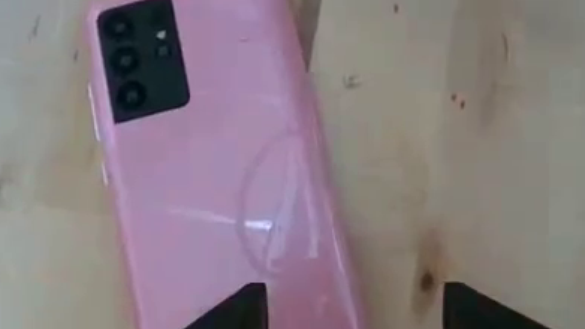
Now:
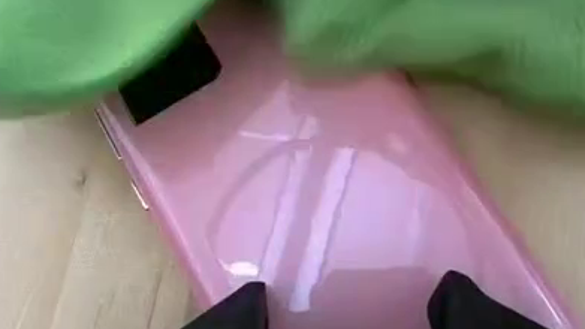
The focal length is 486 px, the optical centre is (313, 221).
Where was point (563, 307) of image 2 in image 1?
out of view
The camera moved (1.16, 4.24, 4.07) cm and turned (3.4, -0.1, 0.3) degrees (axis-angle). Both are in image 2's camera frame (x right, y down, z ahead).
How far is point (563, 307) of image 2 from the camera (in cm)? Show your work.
Same point in image 1: out of view, so can't triangulate
Depth by eye ≈ 10.8 cm
